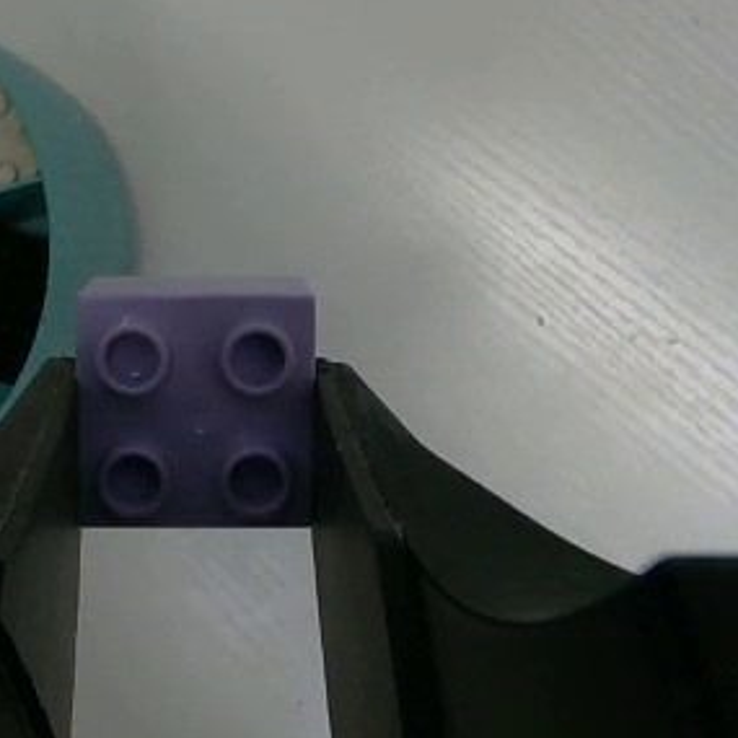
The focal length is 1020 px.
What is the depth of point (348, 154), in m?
0.35
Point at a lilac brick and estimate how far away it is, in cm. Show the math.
Position in the image: (192, 366)
Edge pixels: (196, 280), (196, 524)
Size in pixels = 524 - 280 = 244 px
Physical size ≈ 3.2 cm
Depth = focal length * physical size / size in pixels = 1020 * 3.2 / 244 = 13.4 cm
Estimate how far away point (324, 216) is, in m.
0.35
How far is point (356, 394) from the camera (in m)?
0.13
